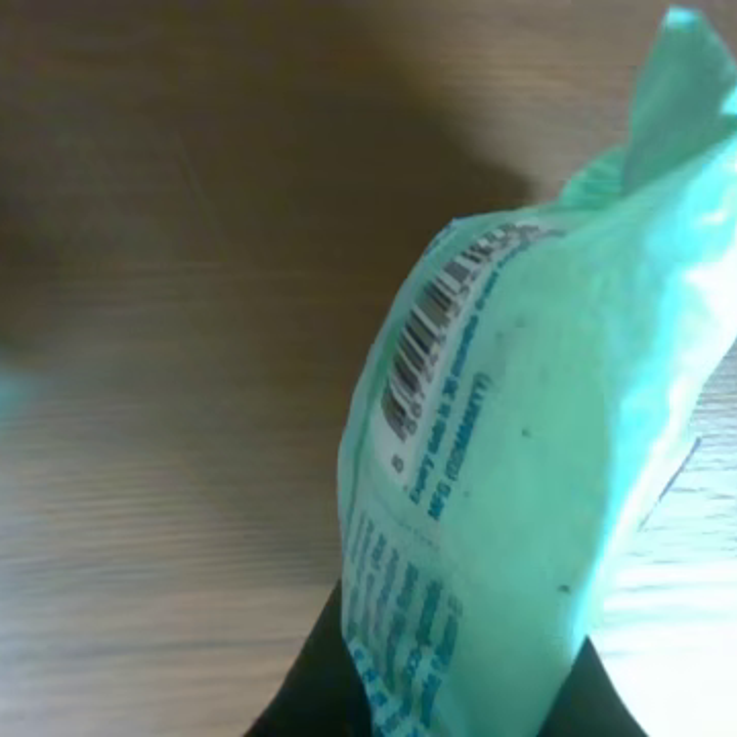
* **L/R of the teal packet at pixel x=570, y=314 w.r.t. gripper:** Right
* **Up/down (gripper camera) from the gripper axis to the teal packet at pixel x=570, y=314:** Up
